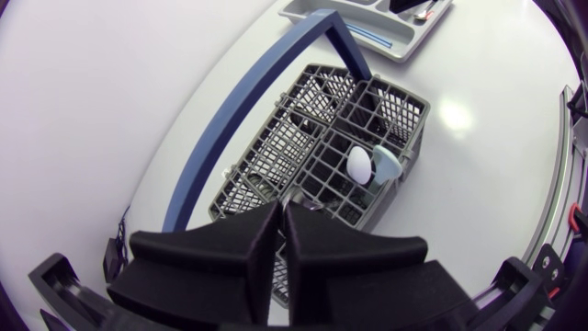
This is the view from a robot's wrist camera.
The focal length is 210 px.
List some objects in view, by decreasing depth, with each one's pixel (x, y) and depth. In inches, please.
gray cutlery tray: [371, 23]; 13.7 in
metal spoon: [423, 16]; 11.5 in
white plastic spoon: [358, 164]; 5.9 in
light blue plastic spoon: [388, 166]; 5.4 in

